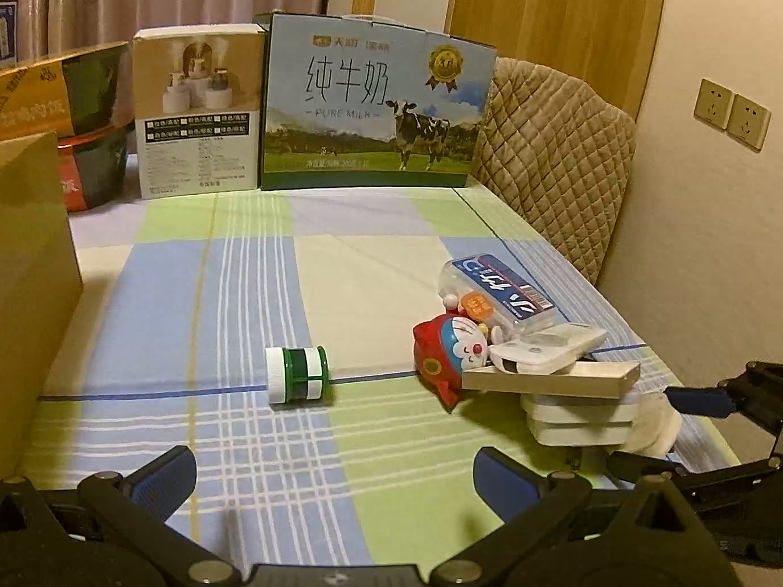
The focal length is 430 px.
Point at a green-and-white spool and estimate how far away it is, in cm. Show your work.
Pixel: (298, 376)
Opposite edges: (266, 377), (329, 373)
Apparent span = sqrt((329 - 266)^2 + (377 - 373)^2) = 63 px
Actual span ≈ 3.3 cm
Distance from the camera = focal length * actual span / apparent span = 430 * 3.3 / 63 = 22.5 cm
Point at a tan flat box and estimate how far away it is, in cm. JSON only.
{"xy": [551, 380], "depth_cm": 18.6}
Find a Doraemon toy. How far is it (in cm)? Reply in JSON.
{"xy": [454, 342], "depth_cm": 23.0}
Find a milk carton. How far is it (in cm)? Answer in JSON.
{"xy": [374, 106], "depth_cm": 41.1}
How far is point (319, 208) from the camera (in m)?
0.42
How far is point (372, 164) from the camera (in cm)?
46.2
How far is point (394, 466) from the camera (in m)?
0.21
